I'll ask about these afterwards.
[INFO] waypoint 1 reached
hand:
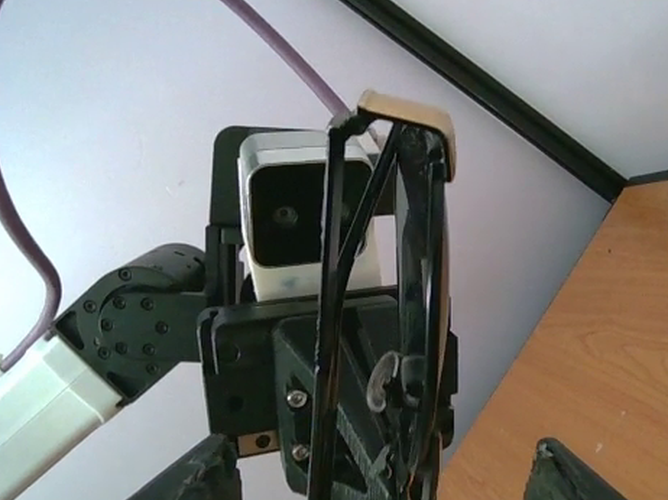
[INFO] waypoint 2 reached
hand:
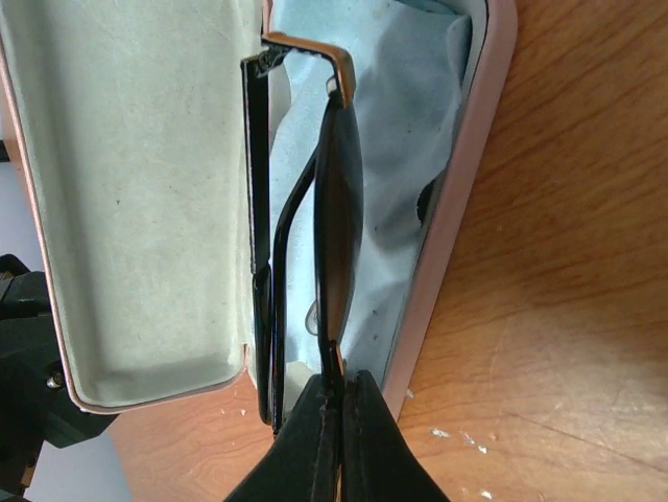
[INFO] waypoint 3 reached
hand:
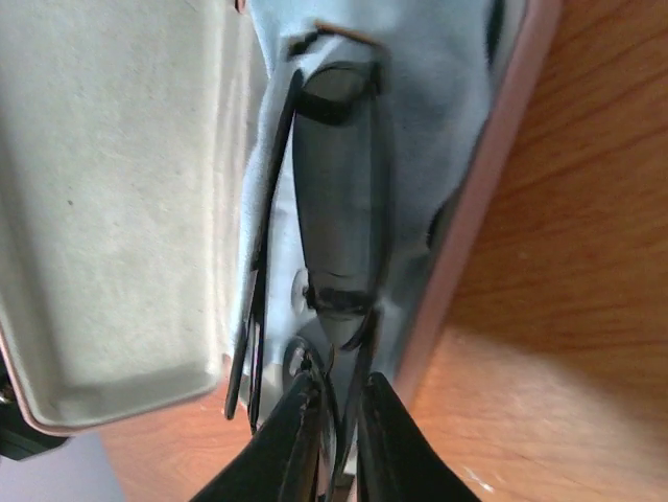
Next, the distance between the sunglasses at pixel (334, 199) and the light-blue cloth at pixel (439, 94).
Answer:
3.1 centimeters.
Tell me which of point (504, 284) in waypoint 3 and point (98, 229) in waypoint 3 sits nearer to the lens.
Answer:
Point (504, 284) in waypoint 3.
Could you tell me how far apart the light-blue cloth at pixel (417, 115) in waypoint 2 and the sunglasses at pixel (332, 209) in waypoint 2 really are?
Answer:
3.5 centimeters.
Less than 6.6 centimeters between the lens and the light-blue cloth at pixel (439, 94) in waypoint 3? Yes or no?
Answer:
No.
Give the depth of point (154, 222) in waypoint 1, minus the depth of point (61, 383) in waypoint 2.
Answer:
54.5 centimeters.
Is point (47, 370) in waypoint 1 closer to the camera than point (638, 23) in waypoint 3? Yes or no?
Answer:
No.
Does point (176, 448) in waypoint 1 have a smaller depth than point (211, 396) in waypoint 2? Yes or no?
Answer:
No.
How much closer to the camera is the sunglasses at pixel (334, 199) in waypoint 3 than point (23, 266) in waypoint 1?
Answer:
58.5 centimeters.
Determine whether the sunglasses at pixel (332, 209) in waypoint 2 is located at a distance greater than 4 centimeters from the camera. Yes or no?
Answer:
Yes.
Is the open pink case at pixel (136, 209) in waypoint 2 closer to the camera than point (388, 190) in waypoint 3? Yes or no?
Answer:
No.
